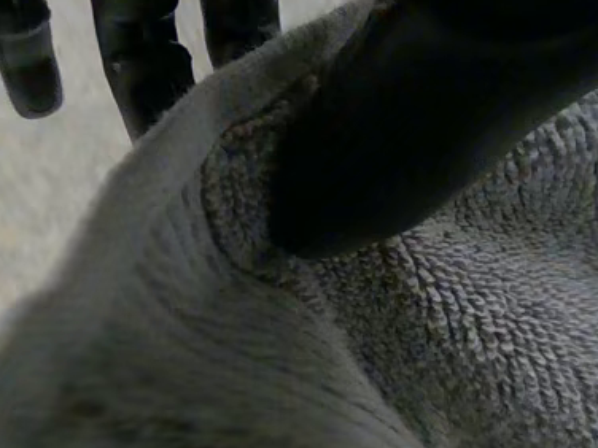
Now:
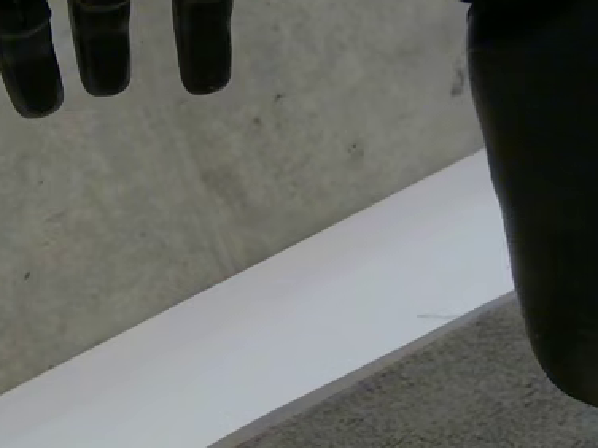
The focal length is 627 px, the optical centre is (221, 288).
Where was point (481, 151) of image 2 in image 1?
hidden
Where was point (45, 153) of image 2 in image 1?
[114, 155]
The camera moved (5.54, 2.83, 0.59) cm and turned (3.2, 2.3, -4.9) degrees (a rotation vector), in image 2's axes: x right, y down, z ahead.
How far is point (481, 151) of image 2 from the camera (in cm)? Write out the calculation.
In image 1: hidden, so can't triangulate
Depth ≈ 82.8 cm
